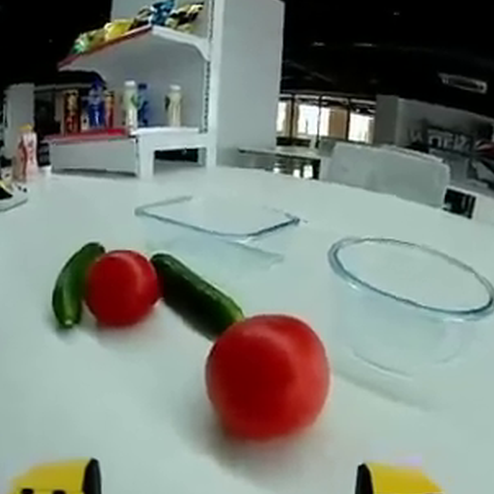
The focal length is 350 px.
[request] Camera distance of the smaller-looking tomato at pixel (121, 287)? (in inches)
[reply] 11.1 inches
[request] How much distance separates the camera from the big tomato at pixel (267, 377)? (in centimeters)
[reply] 17.2 centimeters
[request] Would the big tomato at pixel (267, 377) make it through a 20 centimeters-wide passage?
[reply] yes
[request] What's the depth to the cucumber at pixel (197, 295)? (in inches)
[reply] 12.2 inches
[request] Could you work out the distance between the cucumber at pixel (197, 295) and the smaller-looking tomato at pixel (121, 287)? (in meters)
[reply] 0.068 meters
